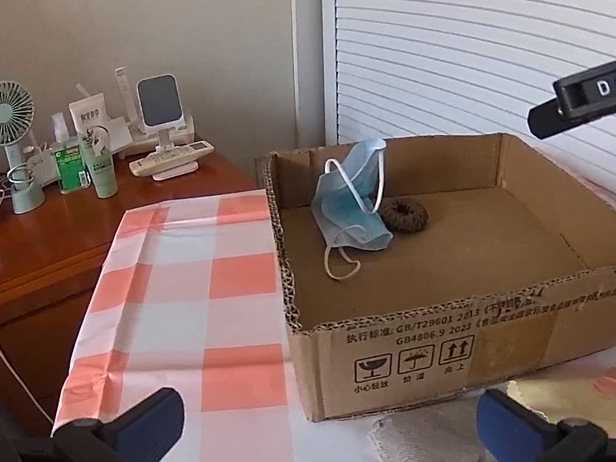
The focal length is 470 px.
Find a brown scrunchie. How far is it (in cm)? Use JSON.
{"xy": [400, 213], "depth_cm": 40.1}
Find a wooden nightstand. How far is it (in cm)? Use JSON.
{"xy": [33, 267], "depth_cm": 50.1}
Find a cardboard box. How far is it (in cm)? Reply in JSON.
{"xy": [522, 273], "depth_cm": 34.7}
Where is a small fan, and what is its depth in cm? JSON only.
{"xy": [5, 111], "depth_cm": 55.0}
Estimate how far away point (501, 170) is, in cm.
46.6
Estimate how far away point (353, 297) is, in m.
0.333
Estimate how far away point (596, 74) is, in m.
0.157
